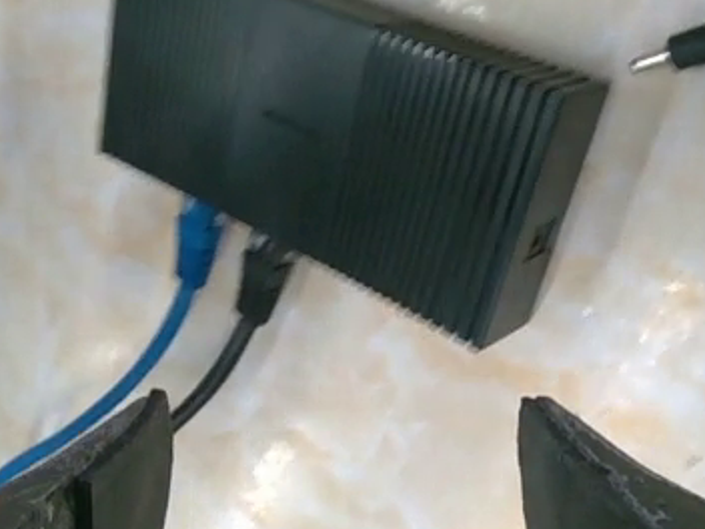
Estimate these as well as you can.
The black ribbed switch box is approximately 6.5 cm in width.
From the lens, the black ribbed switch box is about 21.1 cm away.
